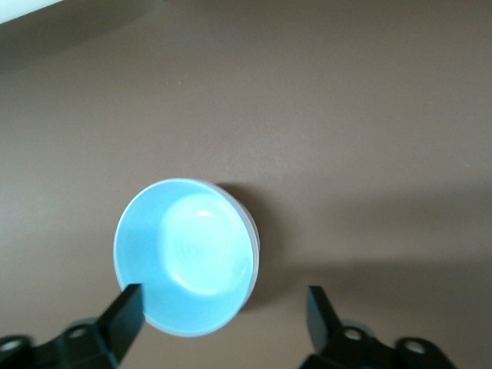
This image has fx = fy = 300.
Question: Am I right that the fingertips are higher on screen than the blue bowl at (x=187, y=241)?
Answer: nope

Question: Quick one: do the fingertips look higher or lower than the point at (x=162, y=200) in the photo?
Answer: lower

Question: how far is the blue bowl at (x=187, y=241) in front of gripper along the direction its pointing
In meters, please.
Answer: 0.104 m

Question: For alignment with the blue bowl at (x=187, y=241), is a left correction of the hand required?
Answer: yep

